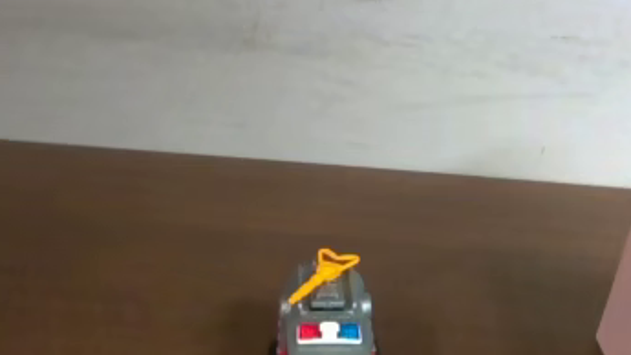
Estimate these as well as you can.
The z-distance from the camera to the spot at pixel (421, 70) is 59 centimetres.
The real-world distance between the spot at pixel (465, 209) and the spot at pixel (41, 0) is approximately 46 centimetres.
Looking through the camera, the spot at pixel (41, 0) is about 63 centimetres away.
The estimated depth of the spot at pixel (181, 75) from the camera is 63 centimetres.
